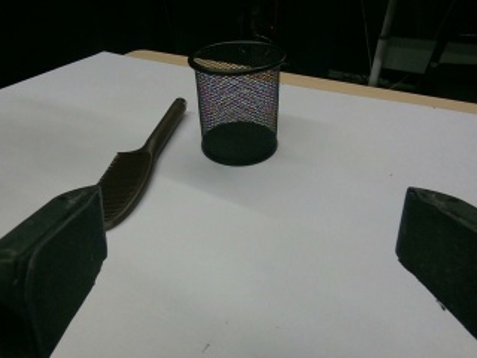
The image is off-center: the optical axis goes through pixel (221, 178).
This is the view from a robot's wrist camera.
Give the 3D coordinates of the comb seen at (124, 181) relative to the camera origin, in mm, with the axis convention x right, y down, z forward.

(-92, 3, 307)

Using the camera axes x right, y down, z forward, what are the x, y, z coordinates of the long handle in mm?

(-63, -58, 371)

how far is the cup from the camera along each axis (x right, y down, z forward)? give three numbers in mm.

(23, -55, 297)

